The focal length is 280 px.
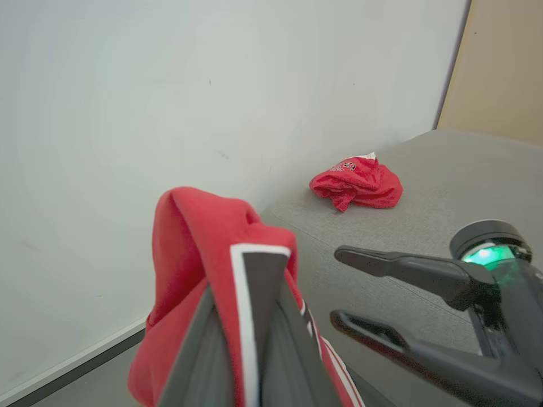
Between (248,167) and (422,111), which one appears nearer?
(248,167)

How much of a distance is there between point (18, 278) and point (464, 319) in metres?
0.74

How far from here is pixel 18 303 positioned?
45.2 centimetres

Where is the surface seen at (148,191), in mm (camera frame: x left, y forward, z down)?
(264, 571, -25)

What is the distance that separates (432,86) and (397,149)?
28.46 inches

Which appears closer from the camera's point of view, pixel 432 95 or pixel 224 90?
pixel 224 90

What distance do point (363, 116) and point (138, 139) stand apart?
0.83 metres

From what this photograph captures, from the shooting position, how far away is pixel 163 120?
0.54 m

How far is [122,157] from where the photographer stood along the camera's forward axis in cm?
50.9

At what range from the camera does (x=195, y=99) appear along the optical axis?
57.8cm

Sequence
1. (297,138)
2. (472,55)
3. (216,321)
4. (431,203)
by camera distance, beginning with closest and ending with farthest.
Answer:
(216,321), (431,203), (297,138), (472,55)

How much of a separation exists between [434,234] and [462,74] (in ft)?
4.26

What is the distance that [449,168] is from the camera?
30.04 inches

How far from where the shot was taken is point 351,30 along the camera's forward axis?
2.776 ft

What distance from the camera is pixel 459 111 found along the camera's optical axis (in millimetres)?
1499

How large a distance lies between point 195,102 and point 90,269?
419mm

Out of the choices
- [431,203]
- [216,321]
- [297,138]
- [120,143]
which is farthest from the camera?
[297,138]

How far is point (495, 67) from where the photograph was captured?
52.63 inches

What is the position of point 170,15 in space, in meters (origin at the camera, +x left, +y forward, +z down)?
(0.181, 0.487, -0.341)

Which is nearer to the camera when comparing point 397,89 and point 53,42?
point 53,42

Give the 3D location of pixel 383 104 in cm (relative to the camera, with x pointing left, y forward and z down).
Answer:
(-42.8, 113.3, -38.3)

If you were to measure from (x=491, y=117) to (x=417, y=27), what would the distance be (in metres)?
0.63

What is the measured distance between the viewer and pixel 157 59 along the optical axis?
0.50 meters
